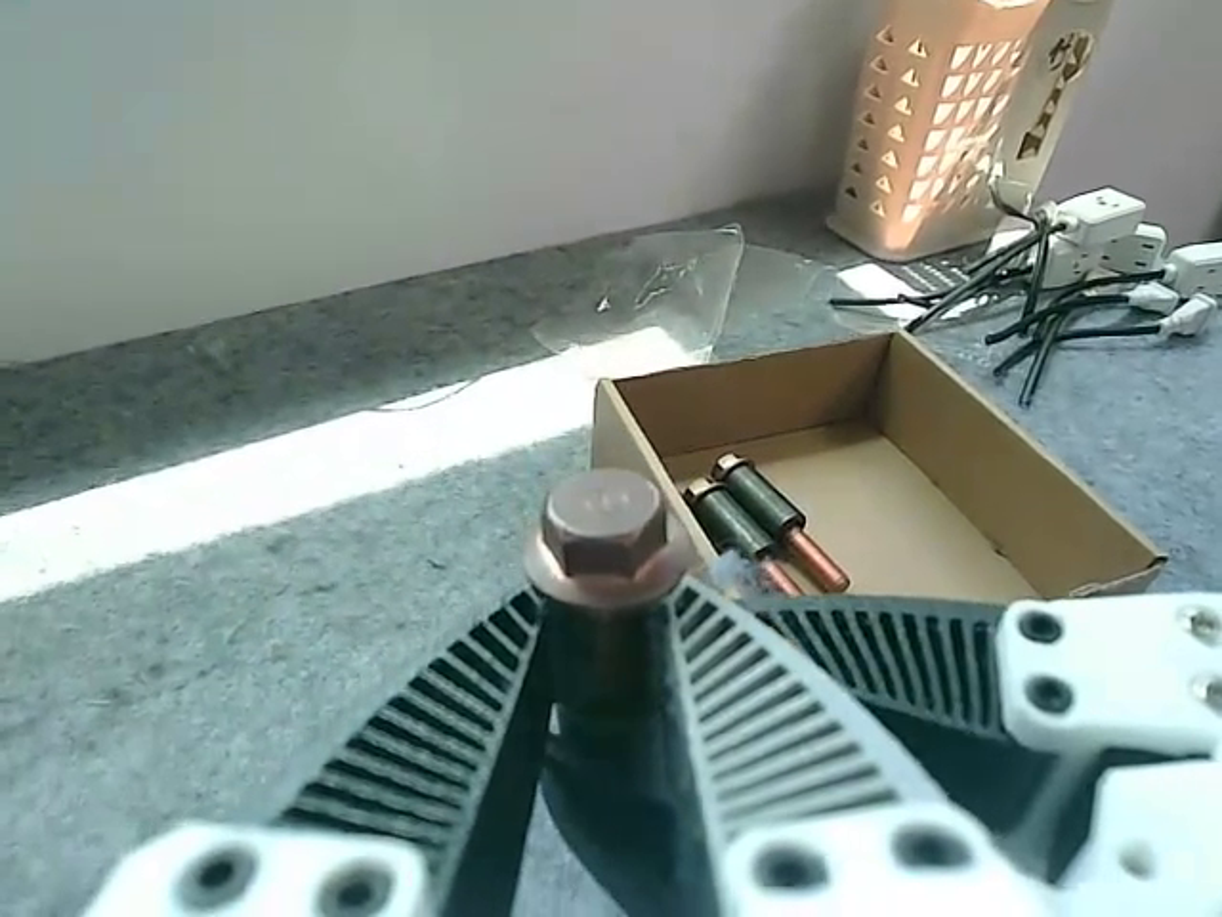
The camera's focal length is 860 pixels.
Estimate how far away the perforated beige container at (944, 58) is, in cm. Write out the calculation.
Actual size: about 9.6 cm
Opposite edges: (858, 106), (1000, 137)
Size in pixels = sqrt((1000 - 858)^2 + (137 - 106)^2) = 145 px
Distance from the camera = focal length * actual size / size in pixels = 860 * 9.6 / 145 = 56.9 cm
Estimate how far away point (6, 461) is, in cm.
36.7
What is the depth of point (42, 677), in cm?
28.7
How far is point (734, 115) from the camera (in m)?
0.589
